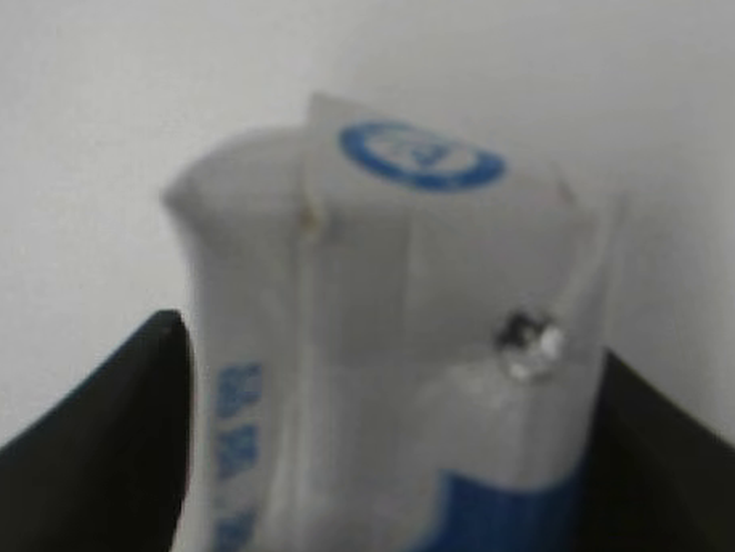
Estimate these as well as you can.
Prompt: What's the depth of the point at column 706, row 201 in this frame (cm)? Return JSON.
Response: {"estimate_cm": 13.6}

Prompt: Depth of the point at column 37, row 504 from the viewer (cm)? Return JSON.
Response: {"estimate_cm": 7.3}

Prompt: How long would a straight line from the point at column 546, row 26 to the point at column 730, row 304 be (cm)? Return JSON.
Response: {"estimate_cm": 5.8}

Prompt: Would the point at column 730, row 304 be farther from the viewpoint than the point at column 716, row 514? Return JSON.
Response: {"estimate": true}

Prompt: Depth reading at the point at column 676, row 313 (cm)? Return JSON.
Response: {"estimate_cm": 13.9}

